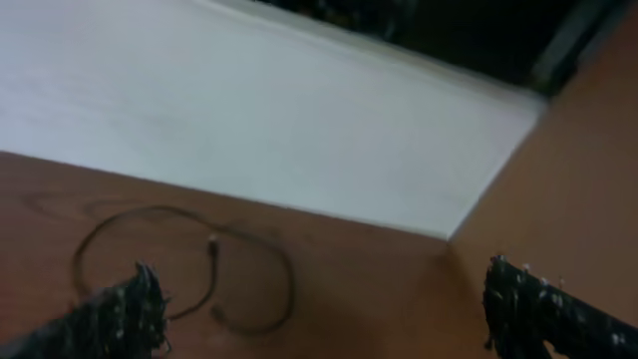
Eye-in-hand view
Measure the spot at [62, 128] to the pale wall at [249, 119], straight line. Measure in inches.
13.2 inches
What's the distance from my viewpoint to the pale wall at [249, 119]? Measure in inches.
23.5 inches
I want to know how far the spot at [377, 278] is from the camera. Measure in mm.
653 millimeters
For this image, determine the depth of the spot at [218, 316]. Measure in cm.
48.7 centimeters
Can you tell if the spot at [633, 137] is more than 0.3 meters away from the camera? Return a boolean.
true
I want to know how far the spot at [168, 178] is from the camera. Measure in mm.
657 millimeters
